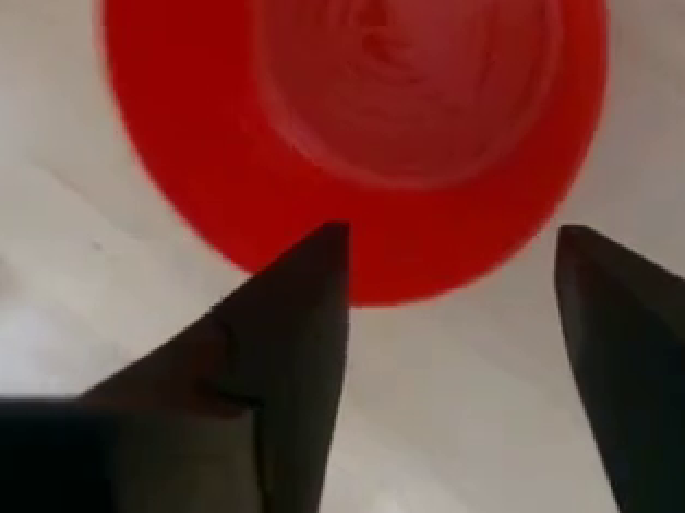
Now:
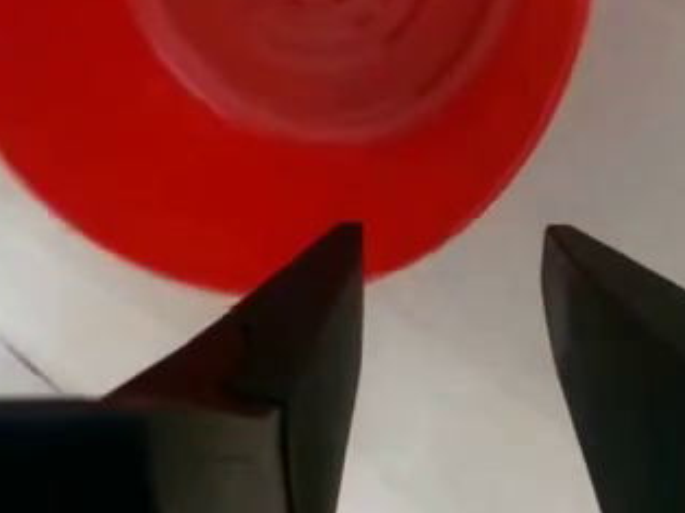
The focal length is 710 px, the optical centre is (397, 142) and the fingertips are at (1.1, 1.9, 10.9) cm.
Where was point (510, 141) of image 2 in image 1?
[543, 192]
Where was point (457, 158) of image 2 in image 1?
[503, 200]
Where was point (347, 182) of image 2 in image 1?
[411, 220]
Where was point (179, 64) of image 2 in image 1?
[290, 124]
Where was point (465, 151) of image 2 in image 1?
[511, 196]
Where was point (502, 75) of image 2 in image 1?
[542, 141]
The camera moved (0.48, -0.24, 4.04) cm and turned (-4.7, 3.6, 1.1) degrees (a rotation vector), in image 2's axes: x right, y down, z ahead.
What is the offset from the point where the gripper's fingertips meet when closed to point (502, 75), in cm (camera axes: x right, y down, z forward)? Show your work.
Match in image 1: (542, 141)
Lens distortion: small
Without the rotation = (542, 141) rotated by (4.7, -3.6, -1.1) degrees = (496, 81)
Parallax in x = 496 - 502 = -6 px, too small to triangulate
Depth by eye ≈ 13.9 cm
Right of the camera = (x - centre x) * depth / focal length = (502 - 397) * 13.9 / 710 = 2.1 cm
Down from the camera = (y - centre y) * depth / focal length = (75 - 142) * 13.9 / 710 = -1.3 cm
From the fingertips = (right, down, depth) - fingertips = (2.1, -1.3, 13.9) - (1.1, 1.9, 10.9) = (1.0, -3.2, 3.0) cm
Between the fingers? no
